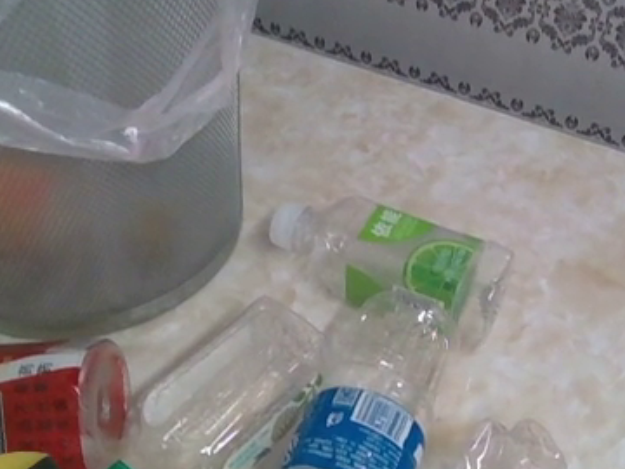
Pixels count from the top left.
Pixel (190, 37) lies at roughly 32.4 cm from the camera.
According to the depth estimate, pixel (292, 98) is 64.5 cm from the camera.
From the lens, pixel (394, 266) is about 41.9 cm away.
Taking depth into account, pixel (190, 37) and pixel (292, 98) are 32.5 cm apart.
